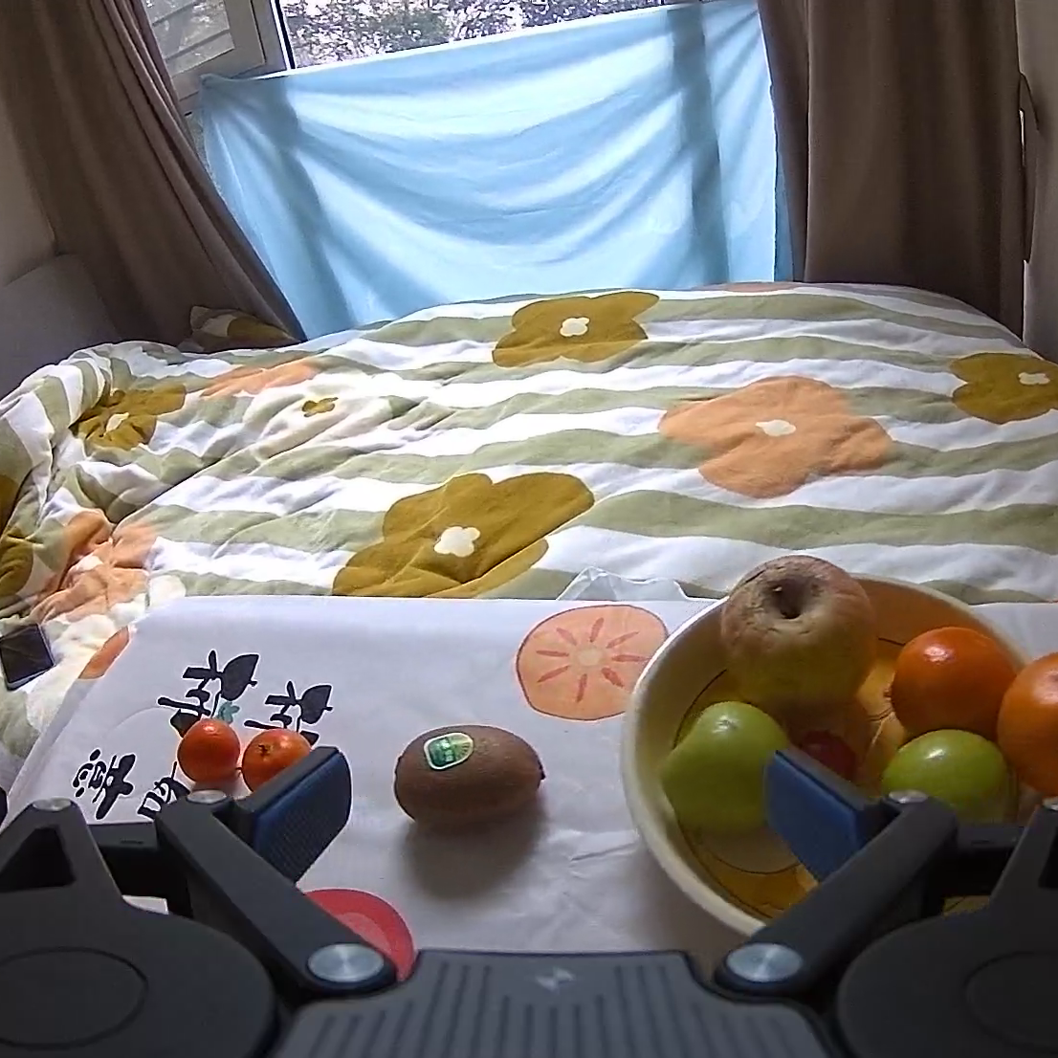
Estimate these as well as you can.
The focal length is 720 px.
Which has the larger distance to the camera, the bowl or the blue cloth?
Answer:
The blue cloth, by depth.
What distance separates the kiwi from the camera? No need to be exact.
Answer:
It's roughly 12 in from the lens.
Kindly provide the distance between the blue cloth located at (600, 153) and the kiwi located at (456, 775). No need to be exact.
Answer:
The distance is about 57 in.
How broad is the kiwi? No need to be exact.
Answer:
Best guess: 2 in.
